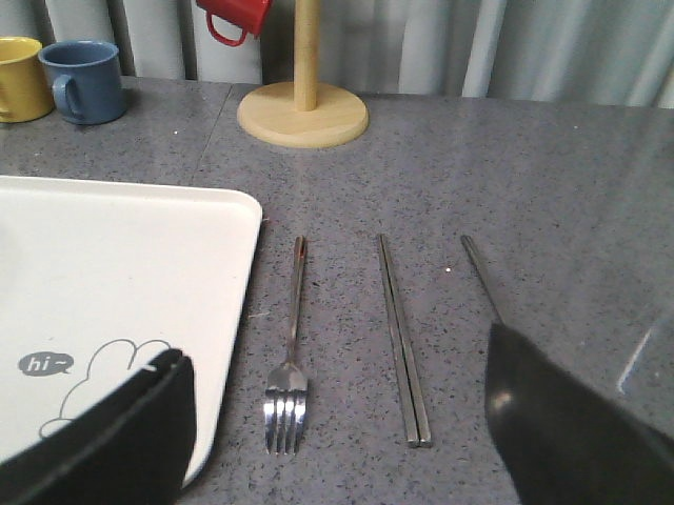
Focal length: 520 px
Counting only the direction the gripper points, the tray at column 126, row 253 is ahead of the jaw tips by 27 centimetres.
The fork lies ahead of the gripper tips, along the gripper axis, by 19 centimetres.
The approach-axis offset between the TCP and the thin metal handle is 27 centimetres.
The lateral move that lines the hand up with the tray is 16 centimetres to the left.
Horizontally, the thin metal handle is offset from the gripper to the right.
The gripper's remaining advance to be level with the chopsticks is 21 centimetres.
To grasp the chopsticks, the jaws have to slide right.
The side-to-side move that centers the gripper on the fork is 3 centimetres to the left.
